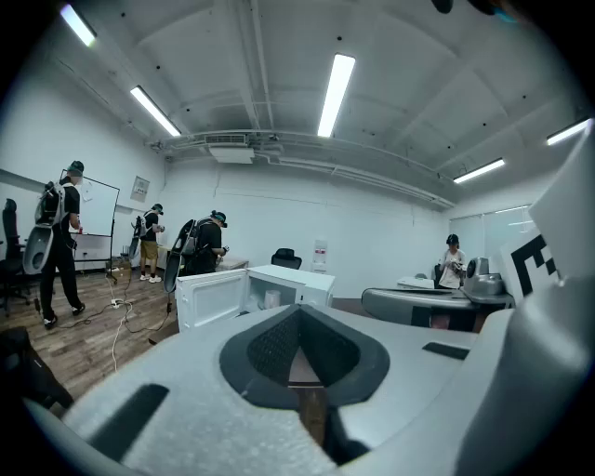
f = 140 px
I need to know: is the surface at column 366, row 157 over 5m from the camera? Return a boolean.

False

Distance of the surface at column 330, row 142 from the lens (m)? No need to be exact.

2.61m.

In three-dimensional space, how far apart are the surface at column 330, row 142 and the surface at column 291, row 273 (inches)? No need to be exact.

116in.

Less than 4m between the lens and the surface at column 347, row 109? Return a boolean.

True

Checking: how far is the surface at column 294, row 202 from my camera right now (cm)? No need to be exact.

304cm.

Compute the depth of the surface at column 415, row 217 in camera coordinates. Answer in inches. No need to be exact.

125in.

